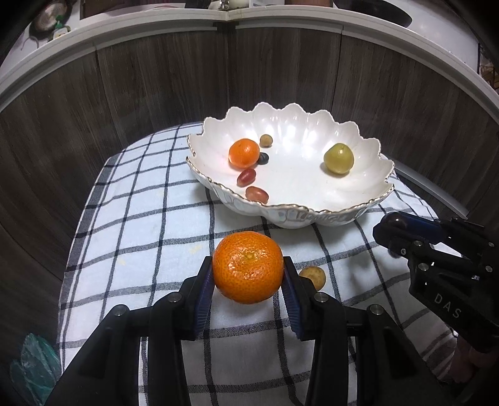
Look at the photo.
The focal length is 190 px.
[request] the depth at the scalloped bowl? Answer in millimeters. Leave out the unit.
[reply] 244
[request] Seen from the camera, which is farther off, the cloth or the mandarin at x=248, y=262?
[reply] cloth
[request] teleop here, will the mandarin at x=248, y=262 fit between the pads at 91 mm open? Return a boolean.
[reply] True
